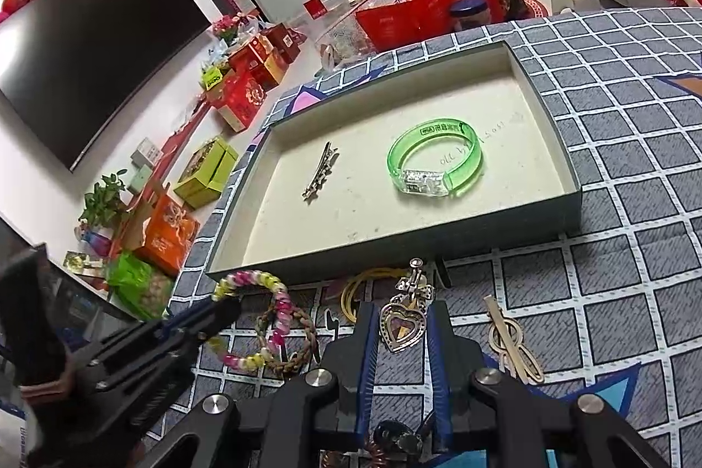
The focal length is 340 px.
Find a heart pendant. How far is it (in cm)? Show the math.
Location: (401, 328)
Endpoints: (402, 304), (402, 350)
Size in the image = 350 - 304 = 46 px
True size ≈ 1.8 cm
Depth = focal length · true size / size in the image = 340 · 1.8 / 46 = 13.3 cm
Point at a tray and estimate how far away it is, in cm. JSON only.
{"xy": [299, 228], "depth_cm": 29.2}
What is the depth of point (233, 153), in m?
1.81
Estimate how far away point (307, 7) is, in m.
0.77
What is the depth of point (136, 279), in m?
1.14
